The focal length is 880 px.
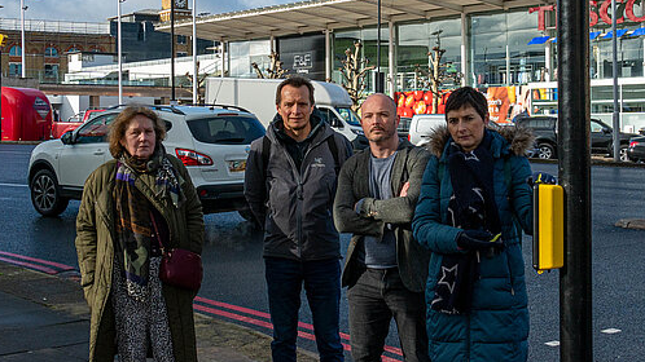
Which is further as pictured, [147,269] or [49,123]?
[49,123]

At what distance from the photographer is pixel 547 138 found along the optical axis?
3204 cm

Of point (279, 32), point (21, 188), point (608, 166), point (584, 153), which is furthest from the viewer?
point (279, 32)

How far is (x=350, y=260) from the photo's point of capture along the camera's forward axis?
436 cm

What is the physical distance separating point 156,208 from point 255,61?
6613 centimetres

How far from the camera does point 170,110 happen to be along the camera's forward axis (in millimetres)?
12347

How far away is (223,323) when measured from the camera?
266 inches

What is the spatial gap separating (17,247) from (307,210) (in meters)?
7.49

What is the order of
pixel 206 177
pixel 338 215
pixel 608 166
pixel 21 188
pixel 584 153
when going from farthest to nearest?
1. pixel 608 166
2. pixel 21 188
3. pixel 206 177
4. pixel 338 215
5. pixel 584 153

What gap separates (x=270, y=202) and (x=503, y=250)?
1.53 meters

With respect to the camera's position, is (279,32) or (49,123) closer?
(49,123)

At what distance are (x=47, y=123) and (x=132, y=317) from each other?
43.5 m

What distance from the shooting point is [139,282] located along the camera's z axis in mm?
4393

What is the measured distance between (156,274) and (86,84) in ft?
240

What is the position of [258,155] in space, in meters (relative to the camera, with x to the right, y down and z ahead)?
(-0.35, -0.14, 4.83)

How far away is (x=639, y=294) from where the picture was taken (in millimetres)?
7784

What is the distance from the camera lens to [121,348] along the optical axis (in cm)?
453

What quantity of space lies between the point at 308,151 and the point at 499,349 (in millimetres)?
1608

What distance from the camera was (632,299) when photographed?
7568mm

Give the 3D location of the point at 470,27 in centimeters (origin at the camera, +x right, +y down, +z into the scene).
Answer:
(916, -947, 5427)

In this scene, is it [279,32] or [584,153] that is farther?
[279,32]

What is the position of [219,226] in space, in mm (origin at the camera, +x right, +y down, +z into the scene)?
(-1527, 683, 13090)

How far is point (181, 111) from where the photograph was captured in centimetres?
1213
